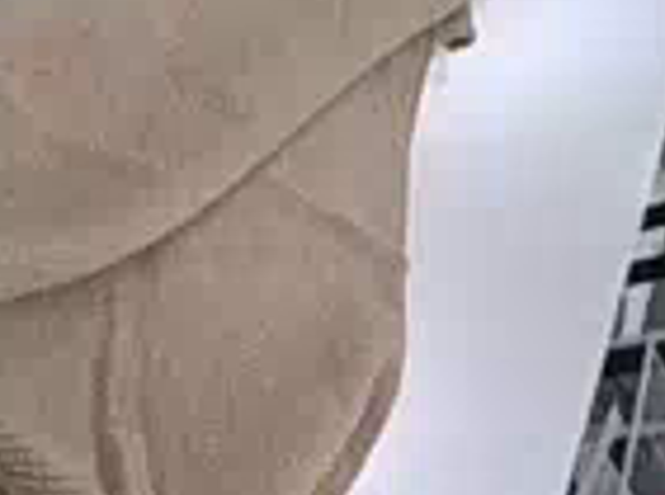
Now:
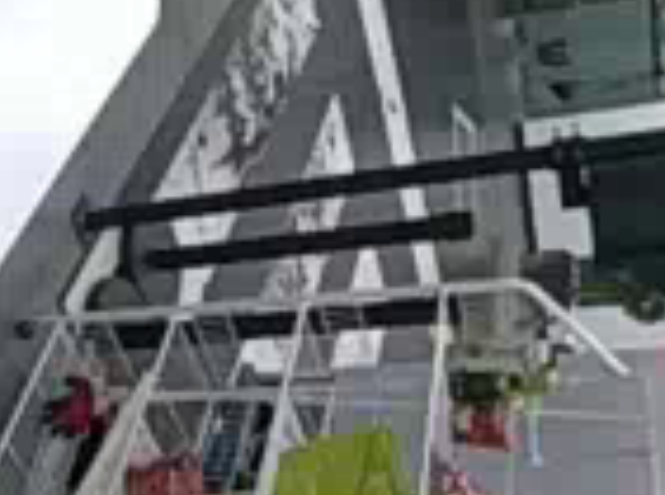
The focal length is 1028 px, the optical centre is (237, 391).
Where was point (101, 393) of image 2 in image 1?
hidden
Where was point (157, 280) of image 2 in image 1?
hidden
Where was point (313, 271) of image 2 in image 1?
out of view
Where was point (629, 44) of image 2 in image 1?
out of view
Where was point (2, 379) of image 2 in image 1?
hidden
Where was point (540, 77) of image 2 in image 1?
out of view
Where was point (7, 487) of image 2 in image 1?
out of view
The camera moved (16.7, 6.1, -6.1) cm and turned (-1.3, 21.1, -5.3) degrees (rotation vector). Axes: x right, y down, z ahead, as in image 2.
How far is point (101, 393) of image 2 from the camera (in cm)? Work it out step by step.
In image 1: hidden, so can't triangulate
Depth ~ 225.6 cm
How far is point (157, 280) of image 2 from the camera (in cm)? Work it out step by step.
In image 1: hidden, so can't triangulate
Depth ~ 286.7 cm
